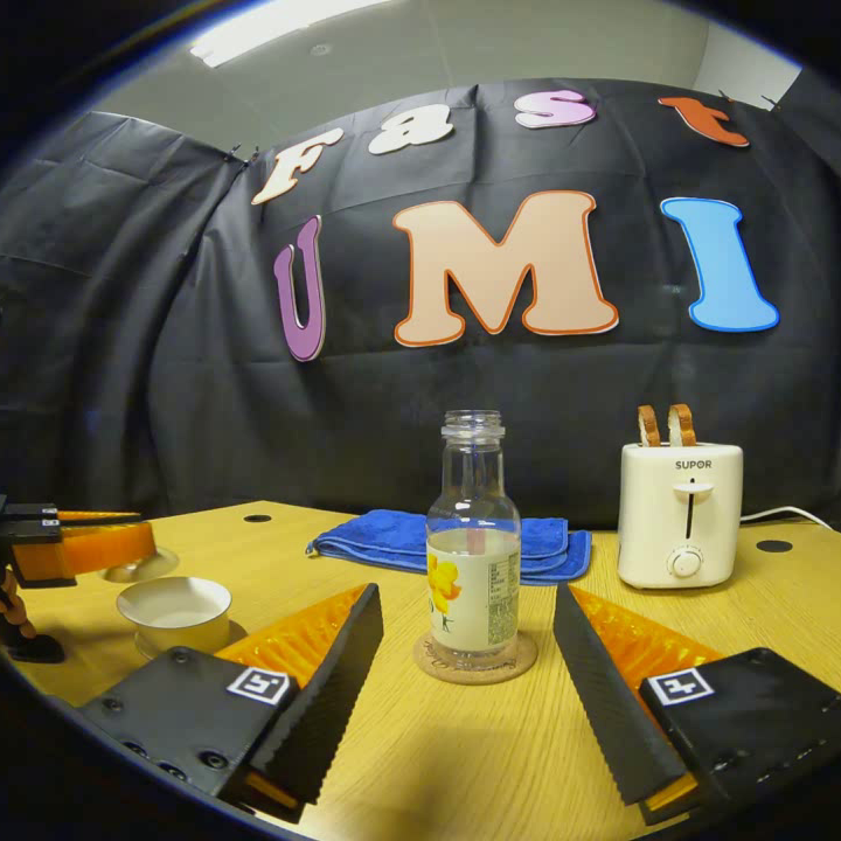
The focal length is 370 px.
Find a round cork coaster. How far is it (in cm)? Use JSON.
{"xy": [452, 673], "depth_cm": 21.4}
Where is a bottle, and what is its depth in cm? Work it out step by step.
Pixel: (472, 527)
Opposite edges: (426, 539), (520, 539)
Span in the image = 520 - 426 = 94 px
Actual span ≈ 5.7 cm
Distance from the camera = focal length * actual span / span in the image = 370 * 5.7 / 94 = 22.4 cm
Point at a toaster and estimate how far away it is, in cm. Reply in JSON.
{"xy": [680, 480], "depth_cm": 30.7}
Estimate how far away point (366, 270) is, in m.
0.649
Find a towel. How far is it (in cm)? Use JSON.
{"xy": [379, 539], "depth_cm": 49.0}
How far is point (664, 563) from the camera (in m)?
0.310
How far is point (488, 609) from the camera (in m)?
0.211
